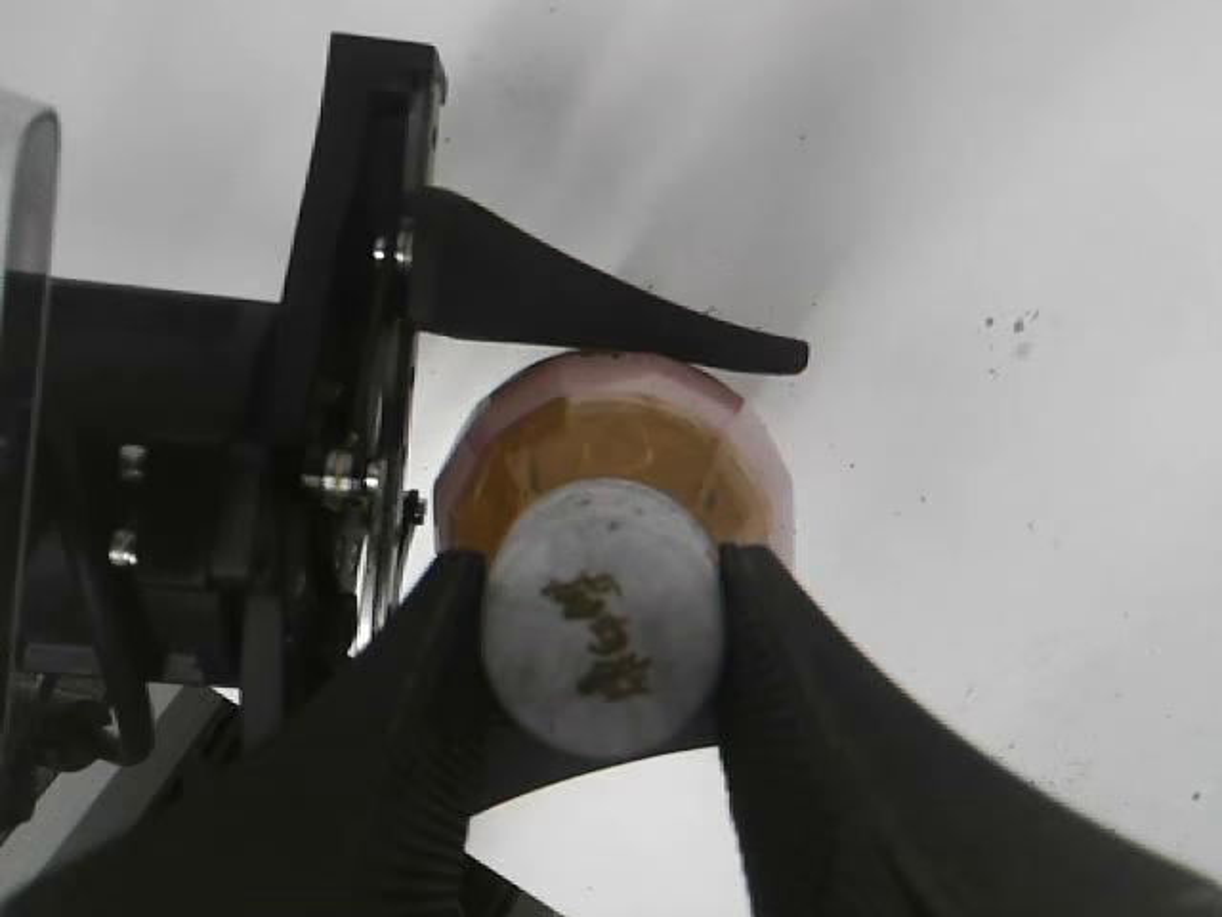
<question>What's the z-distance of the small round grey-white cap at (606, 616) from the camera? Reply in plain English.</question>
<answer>Estimated at 10.5 cm.</answer>
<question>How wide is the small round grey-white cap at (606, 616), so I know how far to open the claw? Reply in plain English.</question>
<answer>About 2.8 cm across.</answer>
